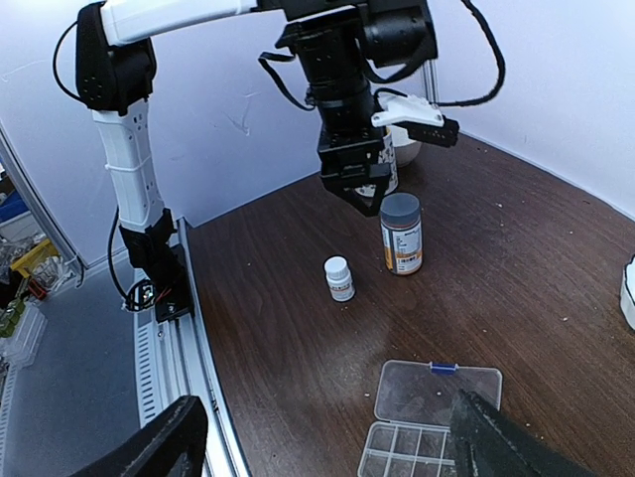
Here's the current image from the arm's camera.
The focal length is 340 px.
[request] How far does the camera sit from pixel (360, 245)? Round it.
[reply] 54 cm
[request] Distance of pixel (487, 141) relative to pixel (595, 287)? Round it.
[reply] 48 cm
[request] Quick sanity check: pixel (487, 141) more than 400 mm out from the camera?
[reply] Yes
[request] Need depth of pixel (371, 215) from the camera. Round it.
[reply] 37 cm
